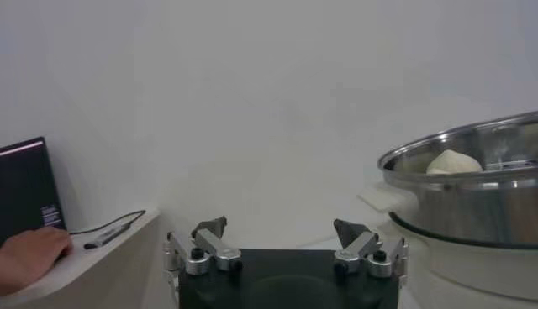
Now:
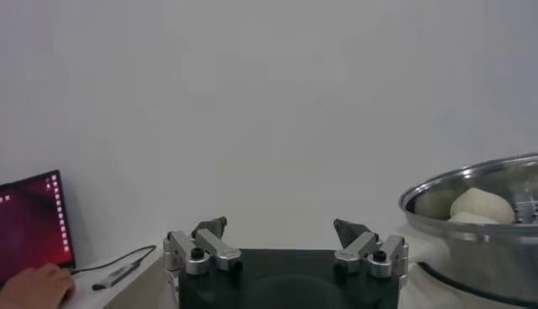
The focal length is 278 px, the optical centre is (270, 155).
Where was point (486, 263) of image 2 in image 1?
[451, 210]
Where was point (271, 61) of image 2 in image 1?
[258, 26]
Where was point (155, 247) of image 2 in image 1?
[144, 212]
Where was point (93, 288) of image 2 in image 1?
[85, 247]
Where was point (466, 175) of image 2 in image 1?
[443, 139]
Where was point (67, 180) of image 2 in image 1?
[55, 148]
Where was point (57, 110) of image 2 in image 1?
[37, 74]
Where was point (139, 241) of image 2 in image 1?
[128, 207]
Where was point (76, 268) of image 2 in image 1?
[67, 233]
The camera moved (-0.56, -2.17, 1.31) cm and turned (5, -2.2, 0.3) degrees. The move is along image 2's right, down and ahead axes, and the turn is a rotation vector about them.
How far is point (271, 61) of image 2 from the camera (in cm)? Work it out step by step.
Match in image 1: (258, 26)
Lens distortion: small
Corrected for the turn = (258, 26) rotated by (-5, 2.2, -0.3) degrees = (268, 55)
Parallax in y = 55 − 61 = -6 px, too small to triangulate
Depth by eye ≈ 66.5 cm
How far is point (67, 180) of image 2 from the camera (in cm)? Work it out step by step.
Match in image 1: (55, 148)
Lens distortion: small
Corrected for the turn = (55, 148) rotated by (-5, 2.2, -0.3) degrees = (71, 173)
Parallax in y = 173 − 180 = -7 px, too small to triangulate
Depth by eye ≈ 72.4 cm
